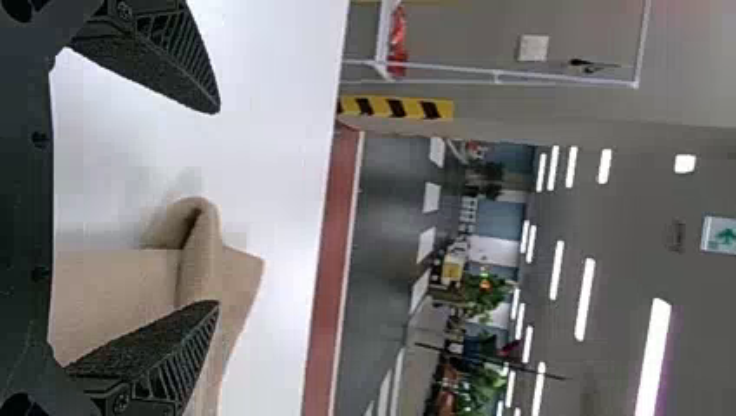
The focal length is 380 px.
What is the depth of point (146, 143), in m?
0.275
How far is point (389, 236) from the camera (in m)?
4.499
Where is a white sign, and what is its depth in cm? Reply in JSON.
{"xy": [719, 227], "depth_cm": 237.9}
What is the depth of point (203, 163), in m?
0.330
